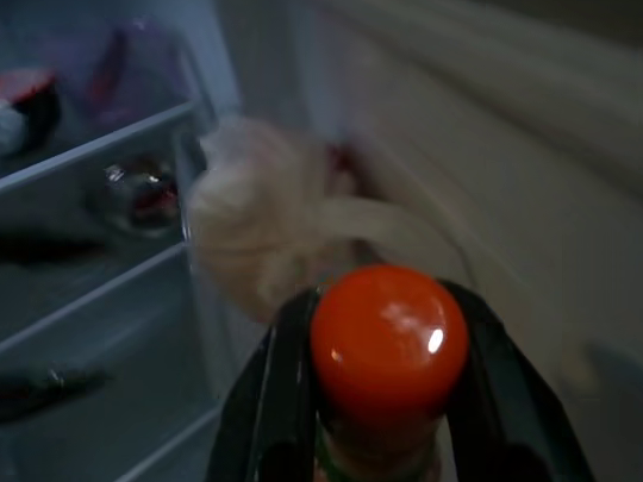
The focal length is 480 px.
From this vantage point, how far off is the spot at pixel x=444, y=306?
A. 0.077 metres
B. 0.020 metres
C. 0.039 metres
A.
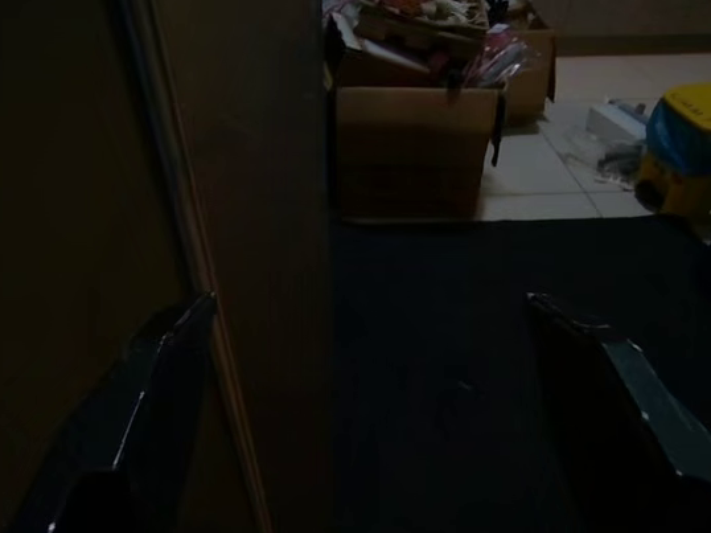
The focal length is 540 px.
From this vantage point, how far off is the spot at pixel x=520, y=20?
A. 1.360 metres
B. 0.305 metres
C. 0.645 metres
A.
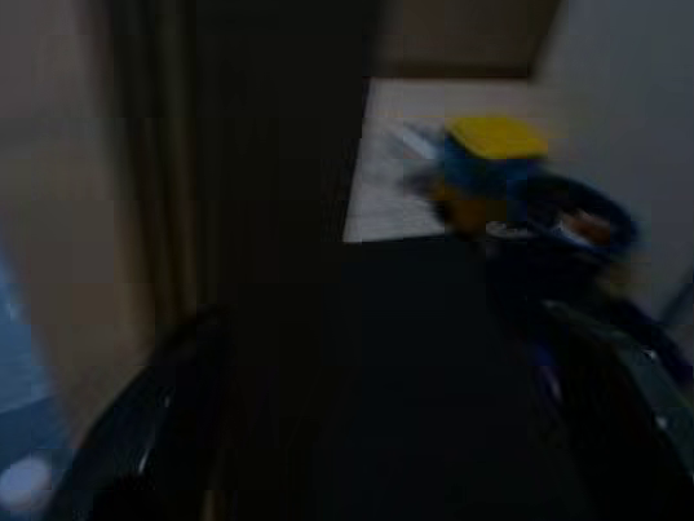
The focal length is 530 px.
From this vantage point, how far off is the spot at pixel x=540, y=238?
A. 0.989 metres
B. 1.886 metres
A.
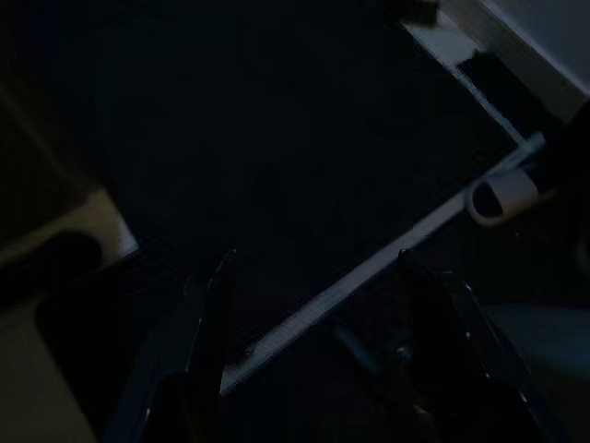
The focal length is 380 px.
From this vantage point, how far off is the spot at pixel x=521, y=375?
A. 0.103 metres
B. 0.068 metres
B.
